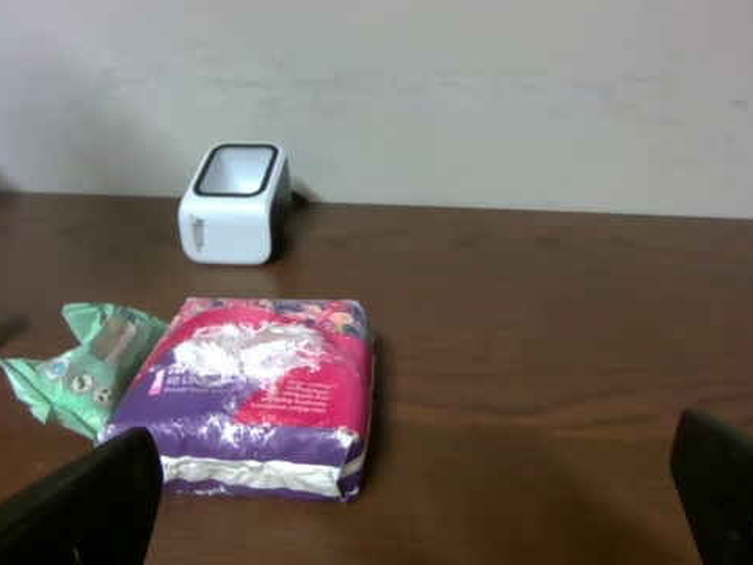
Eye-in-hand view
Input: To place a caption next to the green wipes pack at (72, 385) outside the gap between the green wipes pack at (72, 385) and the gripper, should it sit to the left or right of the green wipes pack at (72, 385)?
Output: Left
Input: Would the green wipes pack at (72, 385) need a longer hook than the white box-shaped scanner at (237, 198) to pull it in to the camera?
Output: No
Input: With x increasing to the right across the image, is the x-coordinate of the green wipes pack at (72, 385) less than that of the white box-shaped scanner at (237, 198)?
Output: Yes
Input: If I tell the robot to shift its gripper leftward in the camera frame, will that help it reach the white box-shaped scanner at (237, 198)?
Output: Yes
